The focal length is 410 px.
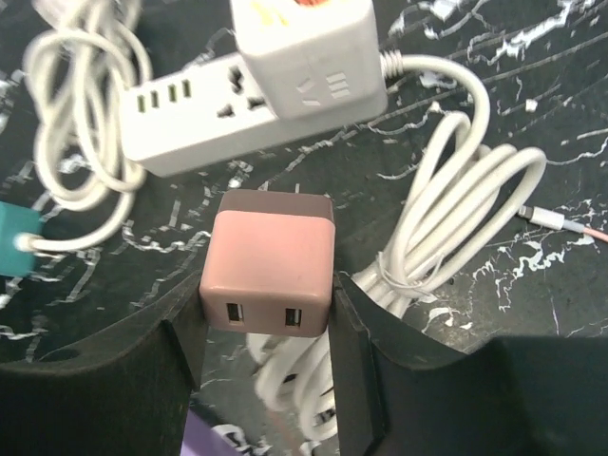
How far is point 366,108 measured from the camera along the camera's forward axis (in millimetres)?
226

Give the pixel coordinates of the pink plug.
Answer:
(269, 261)

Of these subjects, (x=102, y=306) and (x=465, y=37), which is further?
(x=102, y=306)

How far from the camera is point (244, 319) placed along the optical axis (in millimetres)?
128

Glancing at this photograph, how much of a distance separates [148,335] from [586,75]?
250 mm

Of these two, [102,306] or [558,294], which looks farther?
[102,306]

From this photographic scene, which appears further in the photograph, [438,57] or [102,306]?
[102,306]

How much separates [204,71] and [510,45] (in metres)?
0.18

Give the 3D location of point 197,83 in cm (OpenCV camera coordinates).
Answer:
(-6.4, -8.6, 24.3)

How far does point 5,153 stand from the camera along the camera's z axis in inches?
12.19

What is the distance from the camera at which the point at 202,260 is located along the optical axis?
0.829 ft

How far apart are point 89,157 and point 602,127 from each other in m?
0.29

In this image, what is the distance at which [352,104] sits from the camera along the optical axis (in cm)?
21.3

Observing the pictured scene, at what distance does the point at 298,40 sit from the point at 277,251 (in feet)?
0.29

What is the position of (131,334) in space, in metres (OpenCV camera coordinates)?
(-0.037, 0.023, 0.086)

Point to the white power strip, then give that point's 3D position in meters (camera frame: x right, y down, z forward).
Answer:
[266,85], at (-0.017, -0.064, 0.185)

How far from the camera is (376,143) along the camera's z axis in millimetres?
242

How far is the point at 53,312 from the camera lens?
0.27 meters

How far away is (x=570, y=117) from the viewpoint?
220 mm
